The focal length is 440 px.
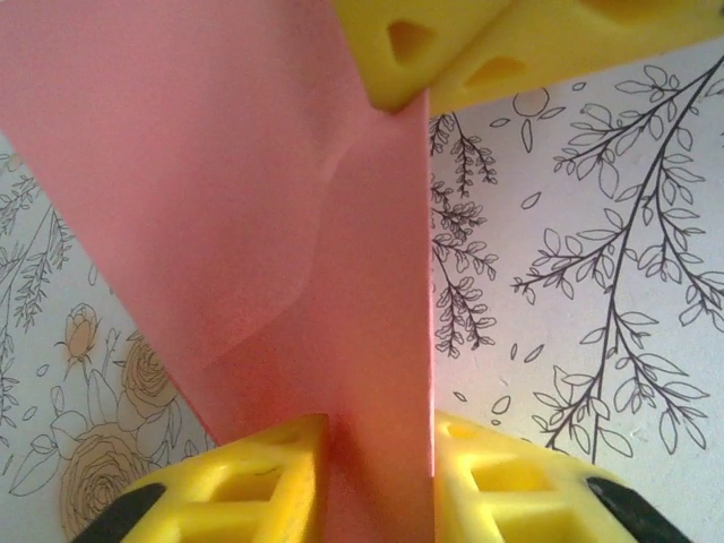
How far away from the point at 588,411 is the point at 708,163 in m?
0.061

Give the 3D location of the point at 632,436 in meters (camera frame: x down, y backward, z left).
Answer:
(0.034, -0.092, -0.056)

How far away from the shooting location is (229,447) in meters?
0.075

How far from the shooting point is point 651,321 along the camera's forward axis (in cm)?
9.5

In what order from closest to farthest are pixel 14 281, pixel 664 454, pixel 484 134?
pixel 664 454
pixel 484 134
pixel 14 281

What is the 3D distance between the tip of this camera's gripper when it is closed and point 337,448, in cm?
1.2

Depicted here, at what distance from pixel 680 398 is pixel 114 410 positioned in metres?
0.159

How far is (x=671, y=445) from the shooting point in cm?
8.9

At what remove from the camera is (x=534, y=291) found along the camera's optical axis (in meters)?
0.105

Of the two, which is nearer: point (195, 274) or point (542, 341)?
point (542, 341)

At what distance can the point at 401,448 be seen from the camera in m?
0.083

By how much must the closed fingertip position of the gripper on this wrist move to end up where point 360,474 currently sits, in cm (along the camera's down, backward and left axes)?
(0.9, -0.1, 0.3)

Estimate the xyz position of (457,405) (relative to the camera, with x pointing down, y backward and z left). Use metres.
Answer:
(0.032, -0.106, -0.022)

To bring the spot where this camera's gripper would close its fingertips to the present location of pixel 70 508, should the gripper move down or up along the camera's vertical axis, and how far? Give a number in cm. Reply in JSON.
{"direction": "down", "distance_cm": 4.3}

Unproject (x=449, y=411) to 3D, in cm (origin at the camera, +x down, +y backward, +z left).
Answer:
(3.4, -10.6, -2.0)

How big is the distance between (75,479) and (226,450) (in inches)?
4.27

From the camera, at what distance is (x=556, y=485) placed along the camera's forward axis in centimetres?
6.2

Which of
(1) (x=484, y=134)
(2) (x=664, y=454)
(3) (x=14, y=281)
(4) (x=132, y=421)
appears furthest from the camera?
(3) (x=14, y=281)

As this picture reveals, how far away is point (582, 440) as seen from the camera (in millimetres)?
95

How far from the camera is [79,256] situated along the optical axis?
6.62 inches

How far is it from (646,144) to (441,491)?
0.091 meters

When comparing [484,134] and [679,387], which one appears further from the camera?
[484,134]

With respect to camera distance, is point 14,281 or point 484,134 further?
point 14,281

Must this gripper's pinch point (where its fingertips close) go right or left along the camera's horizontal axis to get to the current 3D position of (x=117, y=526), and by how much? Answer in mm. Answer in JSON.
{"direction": "left", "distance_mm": 33}

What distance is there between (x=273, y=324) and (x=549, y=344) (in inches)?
2.70

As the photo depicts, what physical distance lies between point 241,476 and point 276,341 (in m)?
0.046

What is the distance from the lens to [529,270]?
0.106 m
